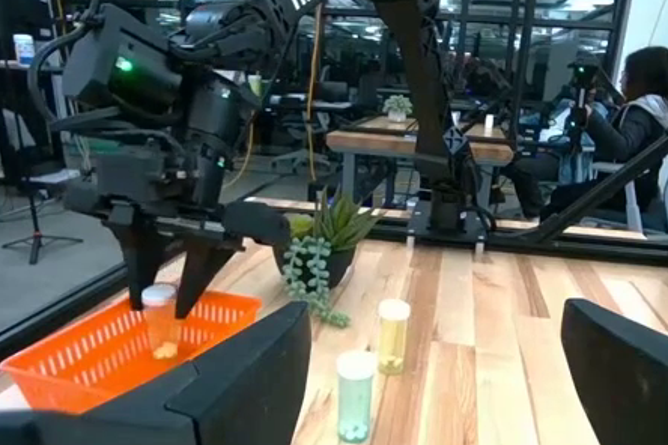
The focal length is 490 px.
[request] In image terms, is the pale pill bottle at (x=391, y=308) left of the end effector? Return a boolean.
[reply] true
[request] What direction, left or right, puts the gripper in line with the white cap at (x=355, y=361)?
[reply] left
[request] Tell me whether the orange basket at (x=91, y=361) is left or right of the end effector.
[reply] left
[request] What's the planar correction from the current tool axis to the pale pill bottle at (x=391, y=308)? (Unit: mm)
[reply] left: 16 and down: 145
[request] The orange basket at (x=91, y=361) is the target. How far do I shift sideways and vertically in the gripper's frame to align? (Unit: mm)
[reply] left: 254 and down: 167
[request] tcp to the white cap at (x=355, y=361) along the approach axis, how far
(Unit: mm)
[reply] 191
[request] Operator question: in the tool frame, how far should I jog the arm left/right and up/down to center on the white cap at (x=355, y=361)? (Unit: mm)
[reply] left: 40 and down: 140
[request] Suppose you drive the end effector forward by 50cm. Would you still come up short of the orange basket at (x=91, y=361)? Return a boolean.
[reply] false
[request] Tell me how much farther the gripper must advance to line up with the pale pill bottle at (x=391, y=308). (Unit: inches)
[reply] 10.9
